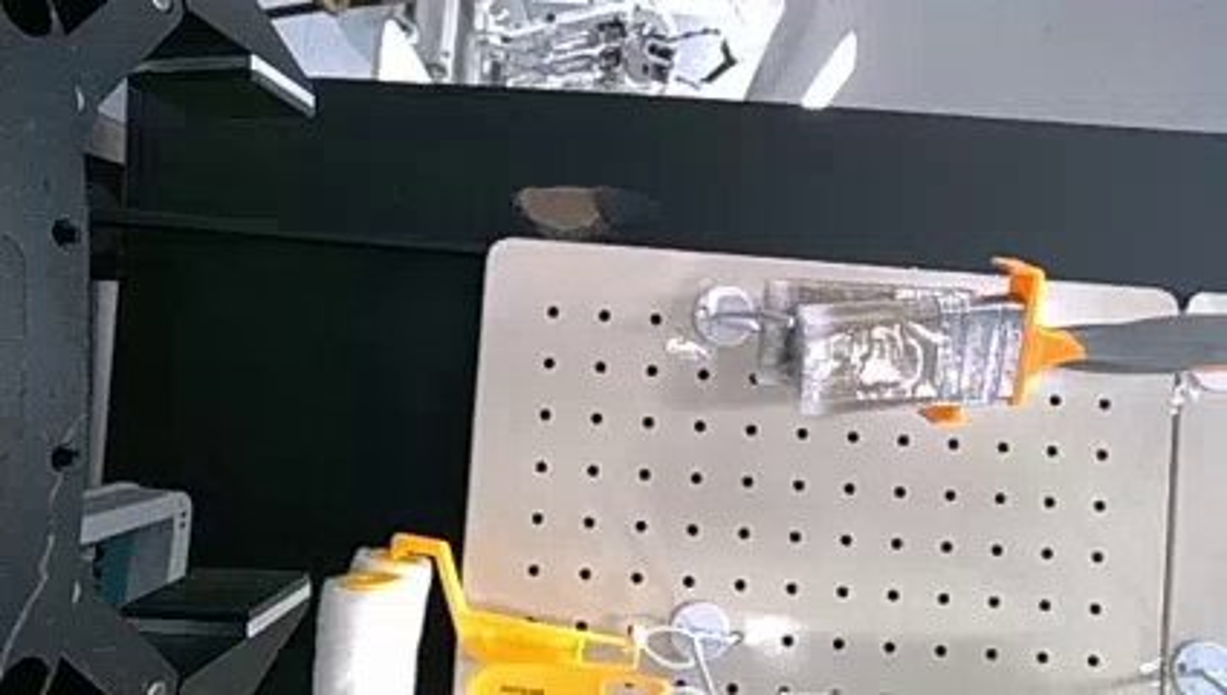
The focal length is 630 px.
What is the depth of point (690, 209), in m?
0.396
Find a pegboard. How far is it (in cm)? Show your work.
Position in the image: (927, 557)
Opposite edges: (475, 454), (1168, 506)
Span in the image = √((1168 - 475)² + (506 - 454)²) = 695 px
True span ≈ 39.8 cm
Distance = focal length × true span / span in the image = 630 × 39.8 / 695 = 36.1 cm
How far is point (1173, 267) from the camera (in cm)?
38.8
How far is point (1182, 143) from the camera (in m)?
0.393
